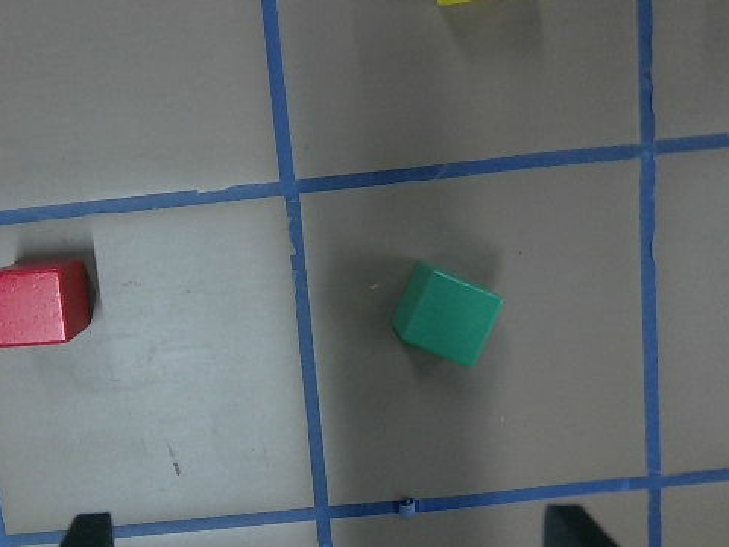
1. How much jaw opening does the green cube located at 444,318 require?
Around 6 centimetres across.
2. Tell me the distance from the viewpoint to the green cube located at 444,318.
I'd estimate 44 centimetres.
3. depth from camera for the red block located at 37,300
The depth is 44 centimetres.
